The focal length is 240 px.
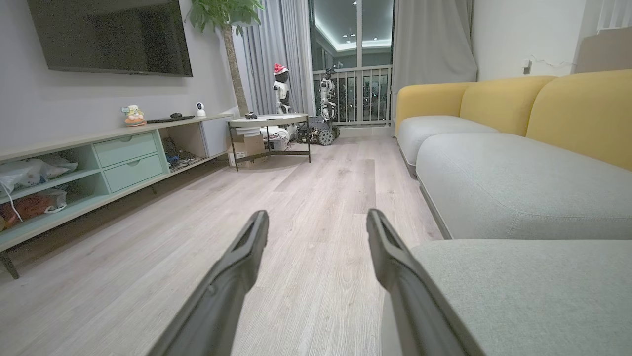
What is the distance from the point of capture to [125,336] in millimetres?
725

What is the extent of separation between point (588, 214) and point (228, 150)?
249.5cm

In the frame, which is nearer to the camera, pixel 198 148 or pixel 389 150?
pixel 198 148

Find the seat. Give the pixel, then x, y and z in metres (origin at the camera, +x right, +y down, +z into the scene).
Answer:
(523, 286), at (0.295, 0.154, 0.342)

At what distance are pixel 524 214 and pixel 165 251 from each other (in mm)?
1368

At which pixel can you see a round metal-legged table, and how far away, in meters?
(269, 123), 2.308 meters

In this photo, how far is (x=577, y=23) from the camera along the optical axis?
1.452m

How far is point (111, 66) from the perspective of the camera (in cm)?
165.0

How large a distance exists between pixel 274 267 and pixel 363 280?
351mm

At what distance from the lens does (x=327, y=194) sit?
1702 mm

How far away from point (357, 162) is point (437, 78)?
1914 millimetres

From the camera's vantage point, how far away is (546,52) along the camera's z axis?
176.2 centimetres

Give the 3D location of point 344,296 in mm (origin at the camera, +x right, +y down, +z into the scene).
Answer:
(98, 396, 822)

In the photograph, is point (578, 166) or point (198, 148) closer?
point (578, 166)

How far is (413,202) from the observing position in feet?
4.803

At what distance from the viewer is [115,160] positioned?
4.759 feet

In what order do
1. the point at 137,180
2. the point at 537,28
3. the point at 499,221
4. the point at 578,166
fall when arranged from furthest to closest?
the point at 537,28
the point at 137,180
the point at 578,166
the point at 499,221

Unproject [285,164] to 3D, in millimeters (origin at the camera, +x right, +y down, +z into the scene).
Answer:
(-305, -130, 2541)

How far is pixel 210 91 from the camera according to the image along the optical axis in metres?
2.807
